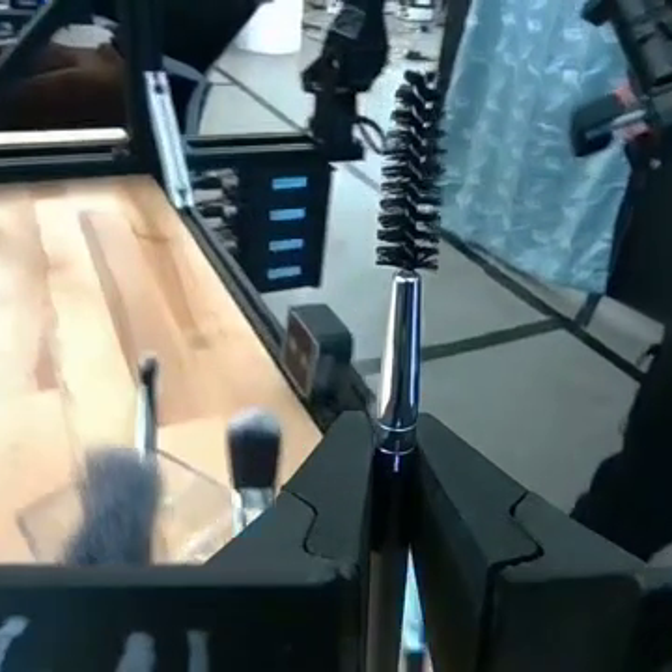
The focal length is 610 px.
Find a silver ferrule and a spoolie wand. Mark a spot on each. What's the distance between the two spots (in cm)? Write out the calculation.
Silver ferrule: pixel (400, 357), depth ≈ 9.3 cm
Spoolie wand: pixel (407, 221), depth ≈ 9.3 cm
Offset in the image plane ≈ 2.1 cm
Depth offset = 9.3 - 9.3 = 0.0 cm
Straight-line distance = √(offset in the image plane² + depth offset²) = √(2.1² + 0.0²) = 2.1 cm
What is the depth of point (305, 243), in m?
0.824
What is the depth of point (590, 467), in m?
1.580
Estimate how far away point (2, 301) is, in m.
0.456
